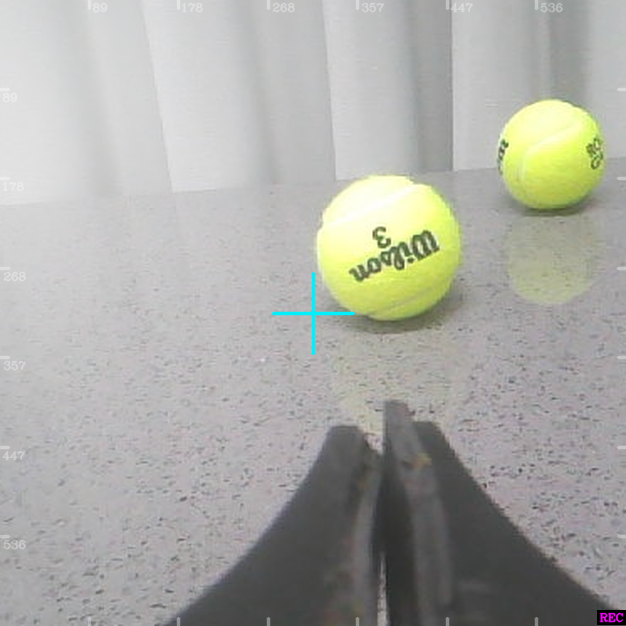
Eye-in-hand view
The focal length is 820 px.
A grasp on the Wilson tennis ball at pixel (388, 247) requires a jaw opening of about 6.8 cm.
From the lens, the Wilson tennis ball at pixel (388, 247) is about 37.2 cm away.
